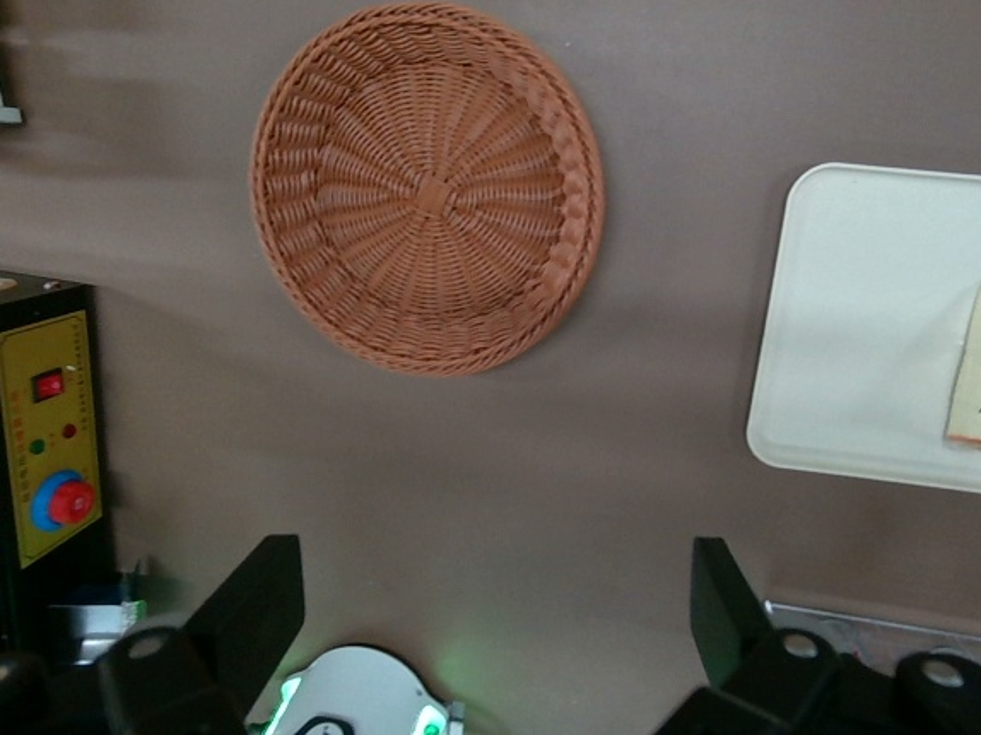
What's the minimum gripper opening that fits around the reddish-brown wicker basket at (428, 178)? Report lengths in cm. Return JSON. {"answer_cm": 28.7}
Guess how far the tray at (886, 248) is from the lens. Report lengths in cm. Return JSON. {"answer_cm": 54.0}
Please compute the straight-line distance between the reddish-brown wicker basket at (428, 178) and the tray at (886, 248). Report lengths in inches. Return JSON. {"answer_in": 15.1}
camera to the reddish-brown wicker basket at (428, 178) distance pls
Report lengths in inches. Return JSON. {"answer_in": 21.9}
